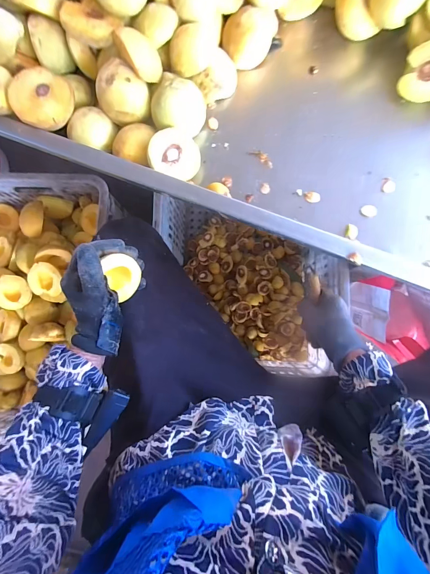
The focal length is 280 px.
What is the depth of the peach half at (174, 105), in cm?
36.6
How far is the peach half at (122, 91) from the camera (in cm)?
36.0
